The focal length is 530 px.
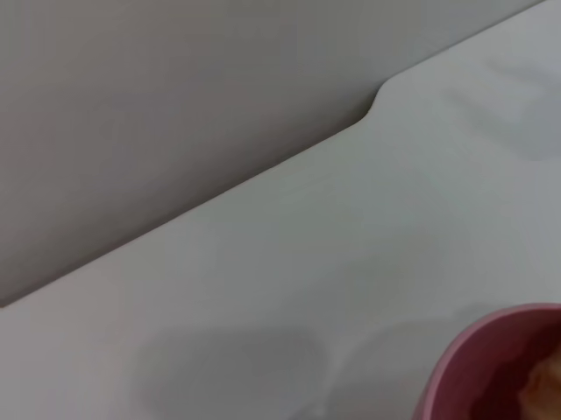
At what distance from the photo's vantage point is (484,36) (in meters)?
0.48

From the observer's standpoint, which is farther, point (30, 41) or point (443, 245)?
point (443, 245)

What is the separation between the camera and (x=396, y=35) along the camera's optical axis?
1.343 feet

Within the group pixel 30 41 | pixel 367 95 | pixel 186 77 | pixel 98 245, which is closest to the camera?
pixel 30 41

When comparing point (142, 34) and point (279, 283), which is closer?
point (142, 34)

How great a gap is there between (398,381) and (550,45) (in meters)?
0.35

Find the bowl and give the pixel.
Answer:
(492, 367)

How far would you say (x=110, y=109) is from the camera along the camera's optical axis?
291mm

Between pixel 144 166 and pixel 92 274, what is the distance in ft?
0.24

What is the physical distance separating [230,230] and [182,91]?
0.10 m

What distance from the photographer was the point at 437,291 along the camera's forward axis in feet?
1.08

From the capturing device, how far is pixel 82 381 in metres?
0.29

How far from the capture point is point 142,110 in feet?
1.00

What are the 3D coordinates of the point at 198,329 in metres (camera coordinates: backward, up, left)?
(-0.312, -0.069, 0.044)

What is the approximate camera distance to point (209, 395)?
0.950ft

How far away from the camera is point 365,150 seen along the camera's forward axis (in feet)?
1.31

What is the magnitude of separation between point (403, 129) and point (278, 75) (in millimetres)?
115

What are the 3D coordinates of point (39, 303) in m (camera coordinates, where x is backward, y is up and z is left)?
(-0.321, -0.054, 0.140)
